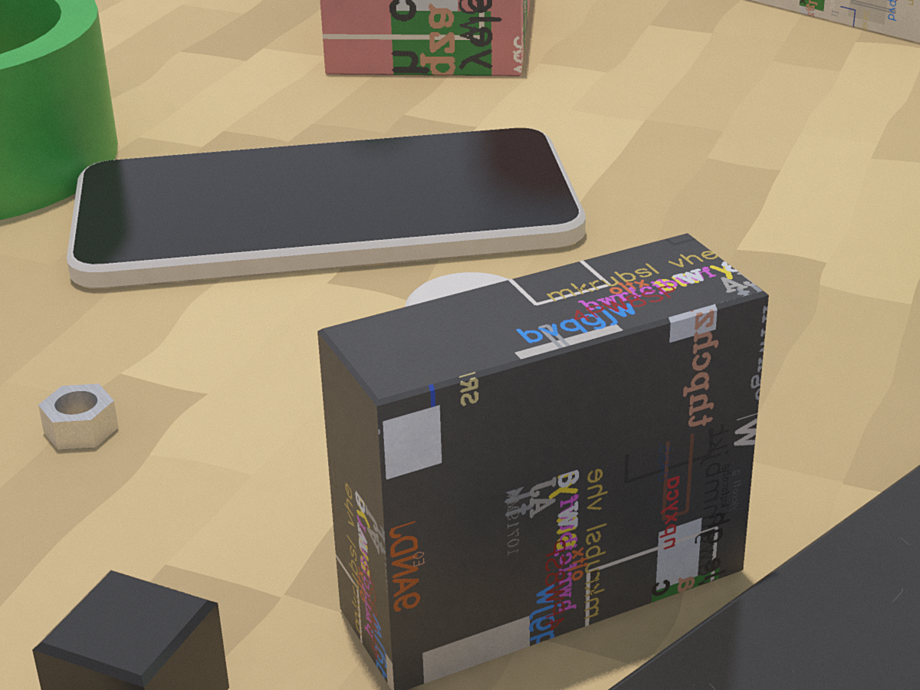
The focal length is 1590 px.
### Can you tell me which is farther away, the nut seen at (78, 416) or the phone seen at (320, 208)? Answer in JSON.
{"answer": "phone"}

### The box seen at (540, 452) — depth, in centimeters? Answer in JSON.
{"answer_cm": 30.0}

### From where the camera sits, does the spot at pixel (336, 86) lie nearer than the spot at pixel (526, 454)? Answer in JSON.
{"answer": false}

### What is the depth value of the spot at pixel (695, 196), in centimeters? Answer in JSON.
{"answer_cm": 49.7}

